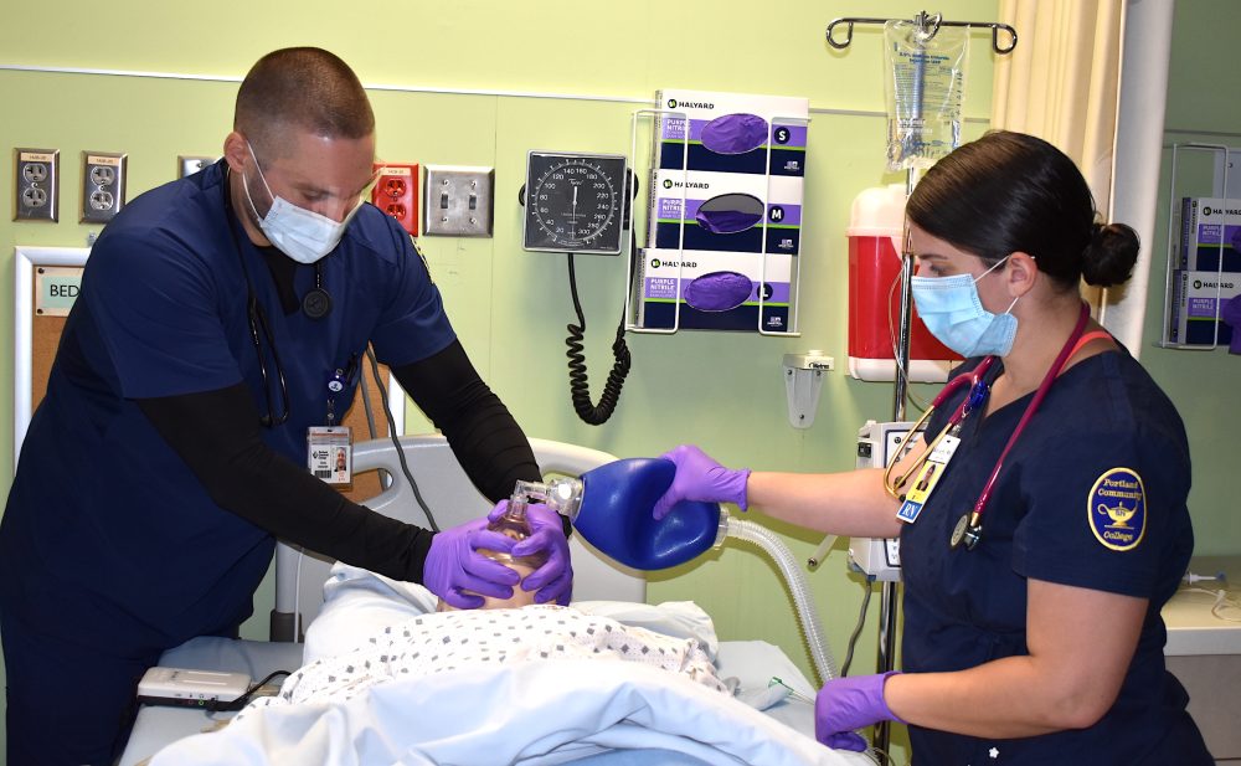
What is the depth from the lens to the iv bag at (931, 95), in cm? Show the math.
Edges: (914, 21), (914, 168)
Physical size parallel to the image plane ≈ 31.3 cm
Apparent size = 168 - 21 = 147 px
Focal length ≈ 1090 px
Depth = focal length · physical size / apparent size = 1090 · 31.3 / 147 = 232.1 cm
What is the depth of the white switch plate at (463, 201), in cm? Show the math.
Edges: (422, 202), (494, 202)
Physical size parallel to the image plane ≈ 17.2 cm
Apparent size = 494 - 422 = 72 px
Depth = focal length · physical size / apparent size = 1090 · 17.2 / 72 = 260.4 cm
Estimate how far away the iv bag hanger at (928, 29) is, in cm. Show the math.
Edges: (825, 30), (1018, 35)
Physical size parallel to the image plane ≈ 40.3 cm
Apparent size = √((1018 - 825)² + (35 - 30)²) = 193 px
Depth = focal length · physical size / apparent size = 1090 · 40.3 / 193 = 227.6 cm
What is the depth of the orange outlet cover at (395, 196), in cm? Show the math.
Edges: (414, 163), (414, 237)
Physical size parallel to the image plane ≈ 17.5 cm
Apparent size = 237 - 163 = 74 px
Depth = focal length · physical size / apparent size = 1090 · 17.5 / 74 = 257.8 cm
